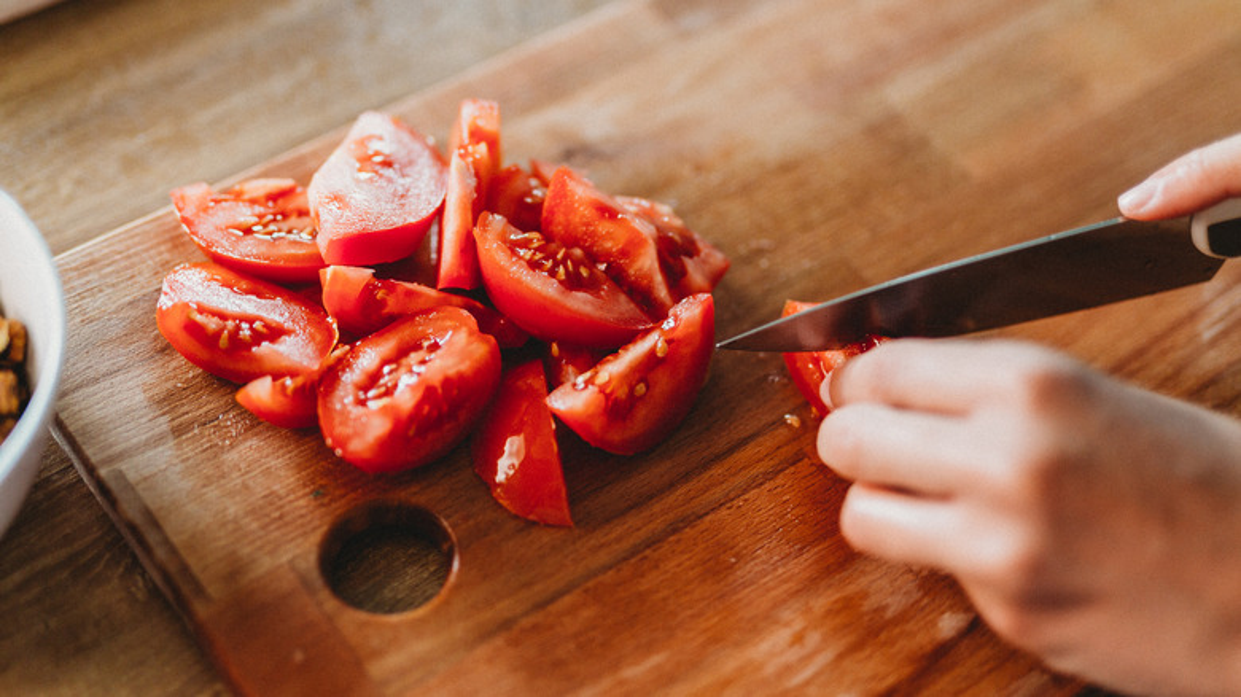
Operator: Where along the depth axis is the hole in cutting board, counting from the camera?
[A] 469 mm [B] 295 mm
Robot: [B]
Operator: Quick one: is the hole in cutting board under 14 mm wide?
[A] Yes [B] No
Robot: [B]
